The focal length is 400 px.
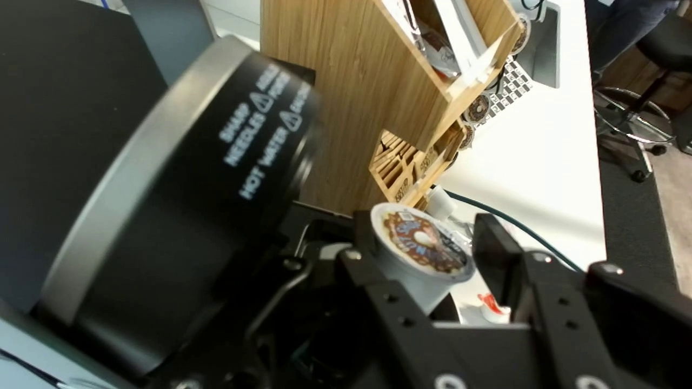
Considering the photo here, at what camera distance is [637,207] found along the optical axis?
2.11m

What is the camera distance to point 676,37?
6.260 feet

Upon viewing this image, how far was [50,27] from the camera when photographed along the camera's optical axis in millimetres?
234

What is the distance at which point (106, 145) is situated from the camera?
18.7cm

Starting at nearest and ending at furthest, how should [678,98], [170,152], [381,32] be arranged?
[170,152] < [381,32] < [678,98]

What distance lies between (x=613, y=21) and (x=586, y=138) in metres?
1.32

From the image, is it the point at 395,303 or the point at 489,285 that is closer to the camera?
the point at 395,303

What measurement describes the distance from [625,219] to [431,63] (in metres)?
2.14

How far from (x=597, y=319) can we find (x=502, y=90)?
32.50 inches

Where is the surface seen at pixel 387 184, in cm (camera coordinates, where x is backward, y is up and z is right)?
(-41.8, 1.2, 4.0)

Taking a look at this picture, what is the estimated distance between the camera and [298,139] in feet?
0.35

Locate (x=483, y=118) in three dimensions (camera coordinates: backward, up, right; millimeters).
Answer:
(-599, 117, 202)

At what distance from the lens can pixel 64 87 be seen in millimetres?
205

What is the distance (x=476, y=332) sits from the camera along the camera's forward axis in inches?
3.73

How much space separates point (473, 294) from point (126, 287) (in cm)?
52.5

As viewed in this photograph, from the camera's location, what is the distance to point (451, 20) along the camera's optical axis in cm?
35.5

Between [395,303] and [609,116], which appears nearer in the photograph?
[395,303]

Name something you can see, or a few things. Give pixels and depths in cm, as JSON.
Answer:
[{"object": "coffee pod", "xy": [421, 243], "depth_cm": 15.8}]
